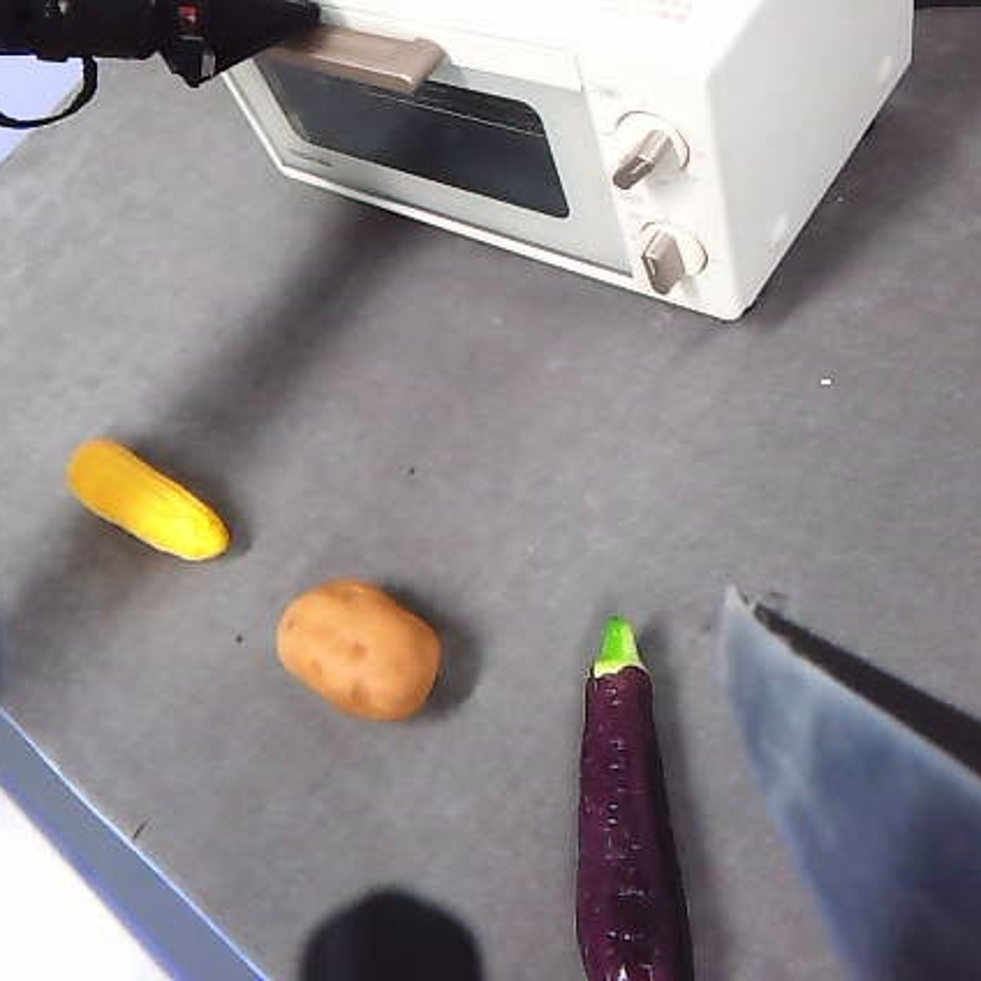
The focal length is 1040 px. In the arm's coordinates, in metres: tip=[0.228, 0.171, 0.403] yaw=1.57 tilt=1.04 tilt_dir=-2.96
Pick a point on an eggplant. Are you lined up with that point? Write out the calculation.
Eggplant: pixel (632, 935)
Where the gripper would land if it went straight down: below the picture
Offset right in the picture: about 0.001 m
Offset up in the picture: about 0.028 m
Picture right, in the arm's axes = (cos(yaw), sin(yaw)) = (cos(1.57), sin(1.57)) = (0.001, 1.000)
Picture up, in the arm's axes = (-sin(yaw), cos(yaw)) = (-1.000, 0.001)
Move = offset right * picture right + offset up * picture up = 0.001 * (0.001, 1.000) + 0.028 * (-1.000, 0.001) = (-0.028, 0.001) m
Goal = tip + move = (0.228, 0.171) + (-0.028, 0.001) = (0.200, 0.172) m
Length of the move = sqrt((-0.028)^2 + 0.001^2) = 0.028 m
Lined up (within 0.02 m)? 0.028 >= 0.02, so no
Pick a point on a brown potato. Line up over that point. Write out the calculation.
Brown potato: pixel (350, 644)
Where the gripper would land if it went straight down: below the picture
Offset right in the picture: about -0.116 m
Offset up in the picture: about 0.163 m
Picture right, in the arm's axes = (cos(yaw), sin(yaw)) = (cos(1.57), sin(1.57)) = (0.001, 1.000)
Picture up, in the arm's axes = (-sin(yaw), cos(yaw)) = (-1.000, 0.001)
Move = offset right * picture right + offset up * picture up = -0.116 * (0.001, 1.000) + 0.163 * (-1.000, 0.001) = (-0.163, -0.116) m
Goal = tip + move = (0.228, 0.171) + (-0.163, -0.116) = (0.065, 0.055) m
Length of the move = sqrt((-0.163)^2 + (-0.116)^2) = 0.200 m
Already lined up (within 0.02 m)? 0.200 >= 0.02, so no
